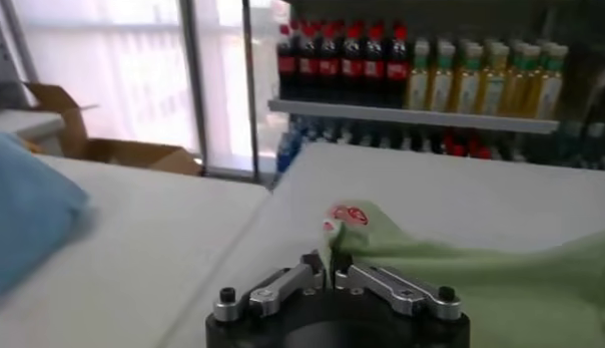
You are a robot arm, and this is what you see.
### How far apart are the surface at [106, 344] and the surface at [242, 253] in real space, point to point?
5.2 in

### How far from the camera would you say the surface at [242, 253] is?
13.1 in

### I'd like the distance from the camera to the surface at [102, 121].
85.2 in

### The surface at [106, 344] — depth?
9.4 in

